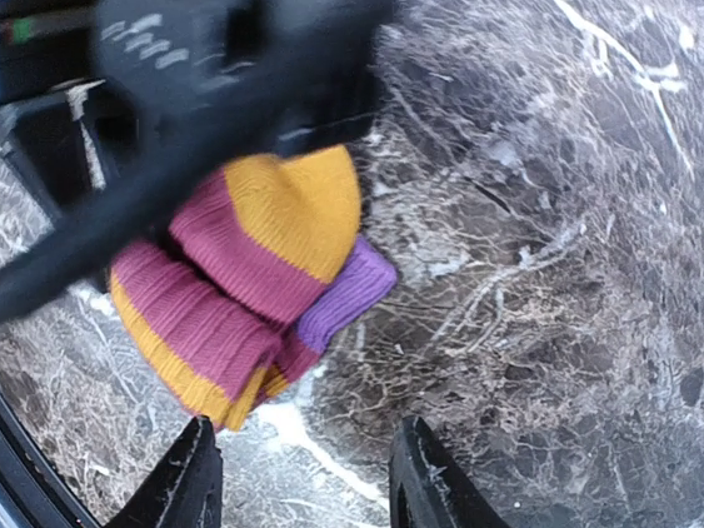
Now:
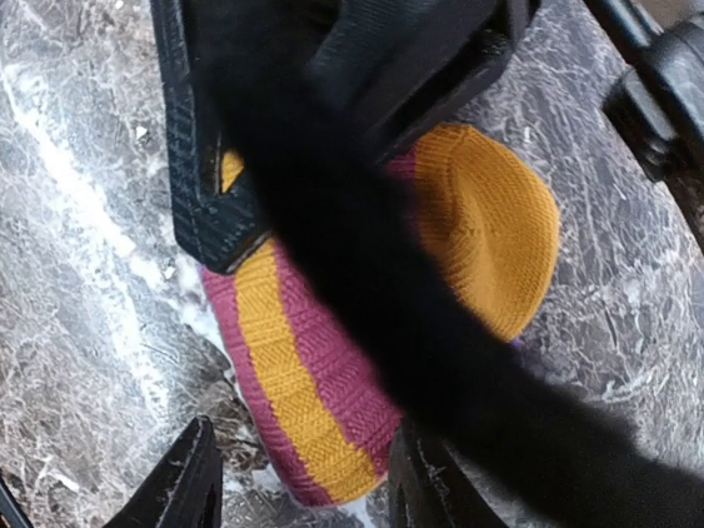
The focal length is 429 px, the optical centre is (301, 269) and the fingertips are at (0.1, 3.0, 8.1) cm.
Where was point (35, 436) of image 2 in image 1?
[75, 441]
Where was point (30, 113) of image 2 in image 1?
[17, 240]
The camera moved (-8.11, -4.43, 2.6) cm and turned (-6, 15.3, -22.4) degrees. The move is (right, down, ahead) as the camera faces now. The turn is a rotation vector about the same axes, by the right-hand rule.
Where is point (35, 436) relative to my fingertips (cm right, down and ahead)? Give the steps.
Match in image 1: (75, 441)
Lens distortion: too large to triangulate
Estimated depth ≈ 11.4 cm
Right of the camera ≈ -8.7 cm
Down from the camera ≈ 5.4 cm
From the fingertips = (right, down, depth) - fingertips = (-8.7, 5.4, 11.4) - (0.1, 3.0, 8.1) = (-8.8, 2.4, 3.3) cm
If I closed now, would that point be between the fingertips? no
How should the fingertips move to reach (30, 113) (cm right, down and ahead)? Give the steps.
Match in image 1: (17, 240)
Lens distortion: too large to triangulate
Estimated depth ≈ 11.1 cm
Right of the camera ≈ -8.6 cm
Down from the camera ≈ -4.9 cm
From the fingertips = (right, down, depth) - fingertips = (-8.6, -4.9, 11.1) - (0.1, 3.0, 8.1) = (-8.7, -7.9, 3.0) cm
If I closed now, would that point be between the fingertips? no
